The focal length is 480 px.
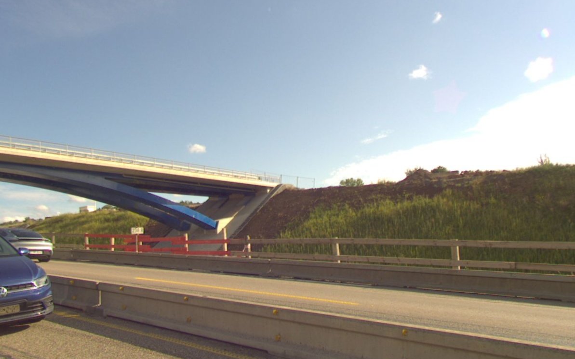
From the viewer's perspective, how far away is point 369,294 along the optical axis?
395 inches

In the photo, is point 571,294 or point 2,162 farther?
point 2,162

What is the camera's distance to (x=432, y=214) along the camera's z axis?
153ft

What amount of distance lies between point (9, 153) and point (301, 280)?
3462 centimetres

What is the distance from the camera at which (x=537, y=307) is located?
8529 millimetres

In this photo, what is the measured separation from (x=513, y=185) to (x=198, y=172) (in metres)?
33.2

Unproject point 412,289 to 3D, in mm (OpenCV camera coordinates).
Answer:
(2990, 2565, 11532)

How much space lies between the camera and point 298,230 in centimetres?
5379

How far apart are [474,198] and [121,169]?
3447cm

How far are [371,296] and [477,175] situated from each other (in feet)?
148

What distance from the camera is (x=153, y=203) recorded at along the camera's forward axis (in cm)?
5308

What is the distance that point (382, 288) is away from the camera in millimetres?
11545

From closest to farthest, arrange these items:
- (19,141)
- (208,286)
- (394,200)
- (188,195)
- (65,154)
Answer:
1. (208,286)
2. (19,141)
3. (65,154)
4. (394,200)
5. (188,195)

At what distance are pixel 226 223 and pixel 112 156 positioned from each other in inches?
762

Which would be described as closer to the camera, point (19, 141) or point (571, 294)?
point (571, 294)

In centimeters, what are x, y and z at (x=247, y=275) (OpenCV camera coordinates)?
(-127, 290, 1477)

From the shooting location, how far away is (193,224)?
59.5m

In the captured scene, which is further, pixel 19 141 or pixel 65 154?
pixel 65 154

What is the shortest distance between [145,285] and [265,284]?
3.02 metres

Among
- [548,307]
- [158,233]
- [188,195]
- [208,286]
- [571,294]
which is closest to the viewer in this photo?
[548,307]

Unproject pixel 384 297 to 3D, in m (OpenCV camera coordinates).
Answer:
(1.97, 2.35, 9.82)

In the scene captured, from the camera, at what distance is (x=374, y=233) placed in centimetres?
4733

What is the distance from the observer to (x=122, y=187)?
164 feet
